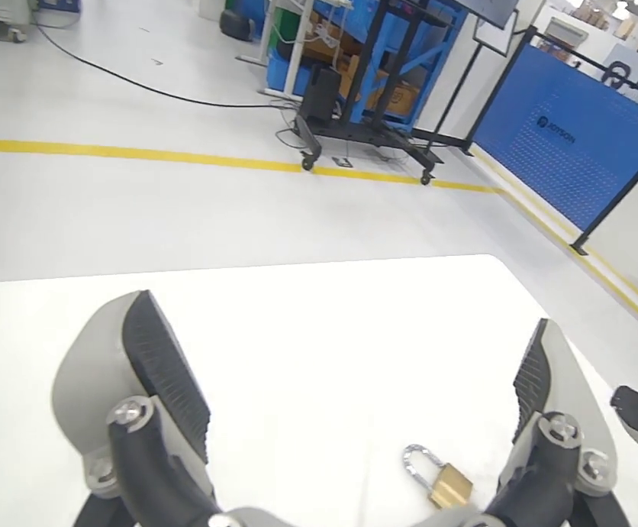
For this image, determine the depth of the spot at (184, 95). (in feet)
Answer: 7.6ft
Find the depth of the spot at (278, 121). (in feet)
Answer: 8.2ft
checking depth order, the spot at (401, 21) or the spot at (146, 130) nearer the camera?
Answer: The spot at (146, 130)
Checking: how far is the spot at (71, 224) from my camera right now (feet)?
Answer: 4.3ft
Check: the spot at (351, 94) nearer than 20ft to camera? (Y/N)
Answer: Y
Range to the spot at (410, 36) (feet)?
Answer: 7.0ft
